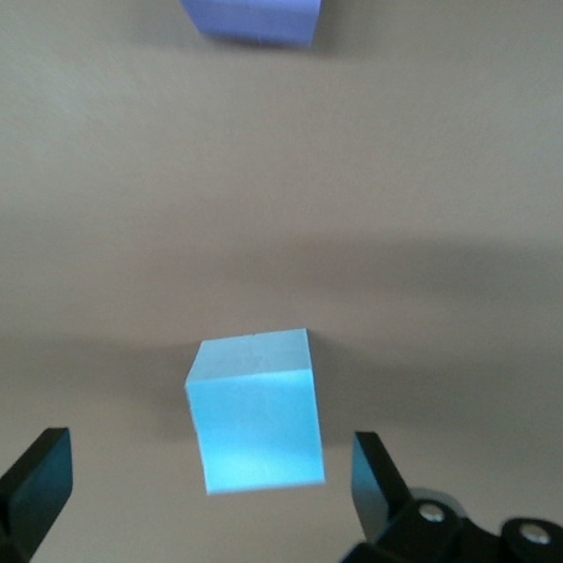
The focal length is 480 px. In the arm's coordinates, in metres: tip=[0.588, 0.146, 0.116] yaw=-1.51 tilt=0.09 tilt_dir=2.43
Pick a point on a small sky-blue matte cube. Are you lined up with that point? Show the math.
Small sky-blue matte cube: at (257, 408)
Where the gripper would land: (232, 366)
Gap right in the picture ≈ 0.013 m
Gap up in the picture ≈ -0.016 m
Picture right, in the arm's axes = (cos(yaw), sin(yaw)) = (cos(-1.51), sin(-1.51)) = (0.061, -0.998)
Picture up, in the arm's axes = (-sin(yaw), cos(yaw)) = (0.998, 0.061)
Move = gap right · picture right + gap up · picture up = 0.013 · (0.061, -0.998) + (-0.016) · (0.998, 0.061) = (-0.015, -0.014) m
Goal = tip + move = (0.588, 0.146) + (-0.015, -0.014) = (0.573, 0.132) m
Length of the move = √((-0.015)² + (-0.014)²) = 0.021 m
Lined up (within 0.02 m)? 0.021 ≥ 0.02, so no
